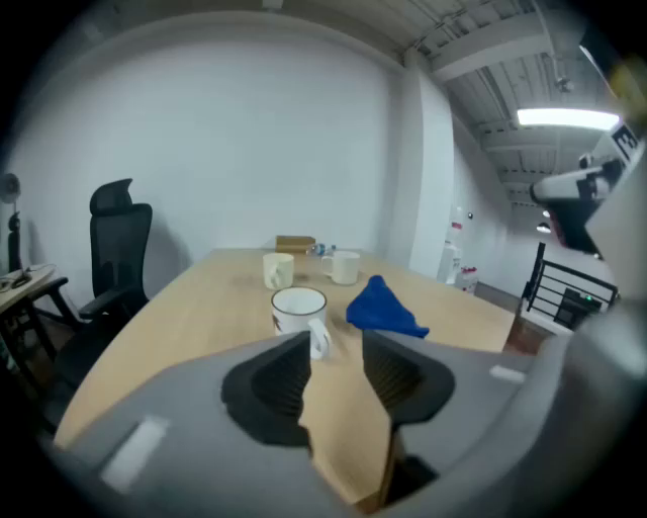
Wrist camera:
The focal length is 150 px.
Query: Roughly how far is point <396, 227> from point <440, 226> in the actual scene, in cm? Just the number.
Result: 40
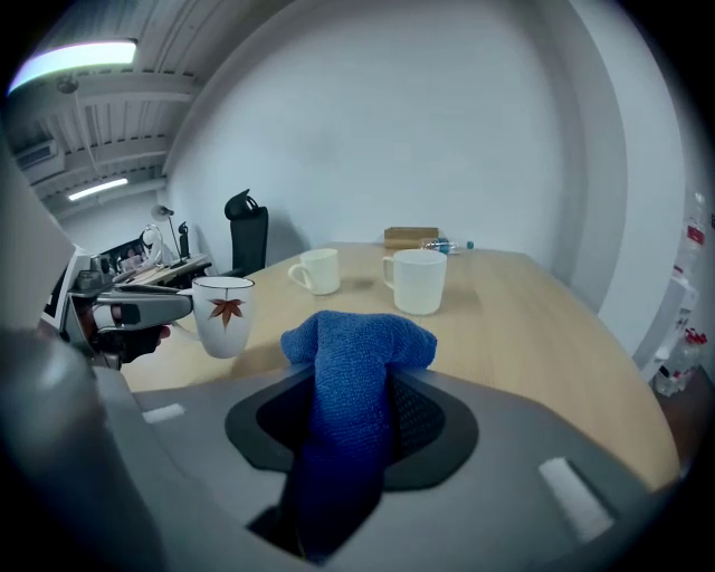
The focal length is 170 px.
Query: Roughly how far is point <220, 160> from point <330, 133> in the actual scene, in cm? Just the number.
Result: 128
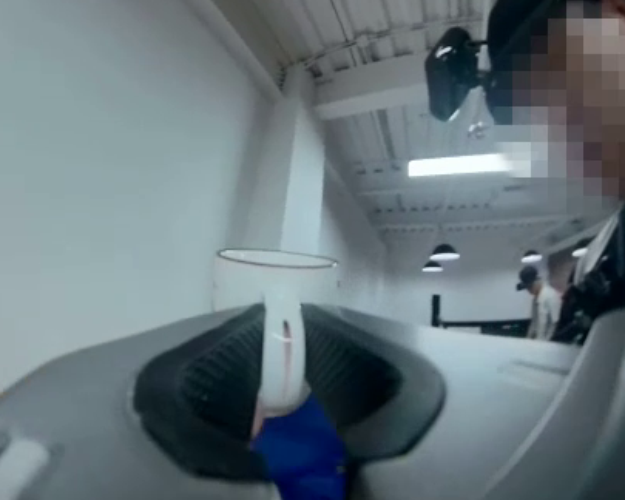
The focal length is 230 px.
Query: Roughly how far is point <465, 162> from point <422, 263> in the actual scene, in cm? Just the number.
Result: 347
